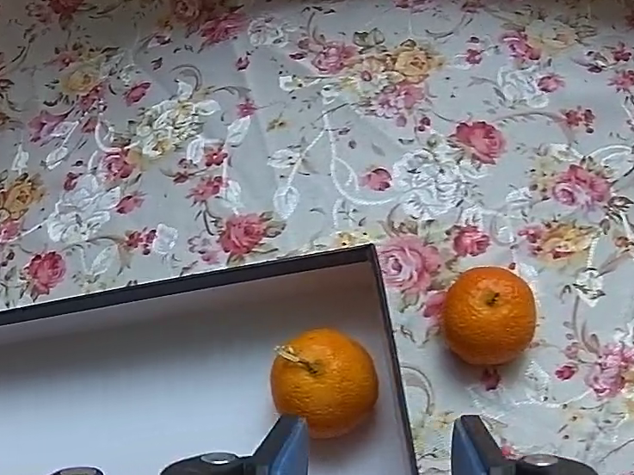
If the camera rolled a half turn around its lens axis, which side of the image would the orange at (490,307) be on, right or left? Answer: left
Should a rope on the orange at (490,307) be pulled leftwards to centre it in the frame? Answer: yes
